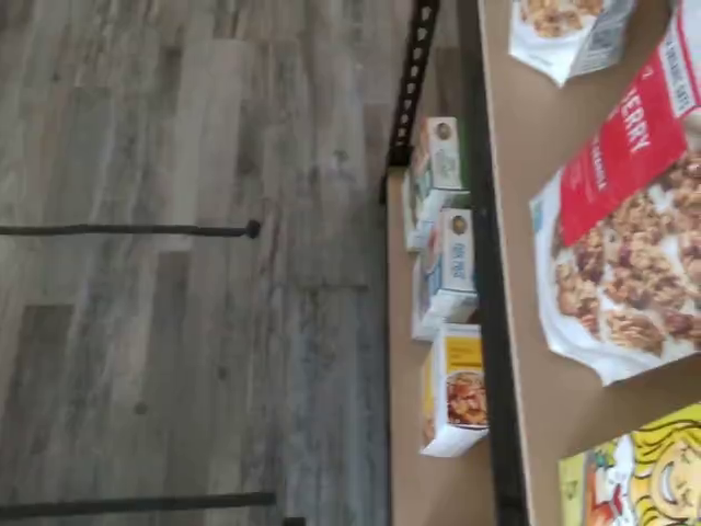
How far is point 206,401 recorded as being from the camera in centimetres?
107.3

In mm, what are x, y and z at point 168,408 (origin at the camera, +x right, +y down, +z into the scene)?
(-308, 213, 1065)

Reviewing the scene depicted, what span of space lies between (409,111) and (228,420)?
1.882 ft

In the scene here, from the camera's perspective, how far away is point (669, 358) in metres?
0.305

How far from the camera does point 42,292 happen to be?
114.4 centimetres

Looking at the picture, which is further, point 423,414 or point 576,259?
point 423,414

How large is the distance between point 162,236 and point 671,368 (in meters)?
1.001

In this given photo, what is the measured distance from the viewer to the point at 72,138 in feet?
4.223

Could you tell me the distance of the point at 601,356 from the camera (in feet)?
1.119

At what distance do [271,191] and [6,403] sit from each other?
1.873 ft

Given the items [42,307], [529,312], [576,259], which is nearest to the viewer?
[576,259]

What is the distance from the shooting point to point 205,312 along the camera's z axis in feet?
3.740

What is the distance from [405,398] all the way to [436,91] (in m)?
0.692

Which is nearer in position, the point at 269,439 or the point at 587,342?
the point at 587,342

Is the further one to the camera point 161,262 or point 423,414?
point 161,262

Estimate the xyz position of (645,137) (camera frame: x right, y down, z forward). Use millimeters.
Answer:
(124, -60, 288)

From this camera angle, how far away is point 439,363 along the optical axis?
857 millimetres

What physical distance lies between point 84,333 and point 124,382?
0.115 metres

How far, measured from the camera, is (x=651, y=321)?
0.974 ft

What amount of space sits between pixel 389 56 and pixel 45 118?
709 millimetres

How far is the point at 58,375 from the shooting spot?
107.9 cm

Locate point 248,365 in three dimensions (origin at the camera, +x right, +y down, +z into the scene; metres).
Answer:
(-0.187, 0.151, 1.103)

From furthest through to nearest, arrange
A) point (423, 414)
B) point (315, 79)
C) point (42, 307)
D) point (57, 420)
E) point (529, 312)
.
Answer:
point (315, 79), point (42, 307), point (57, 420), point (423, 414), point (529, 312)
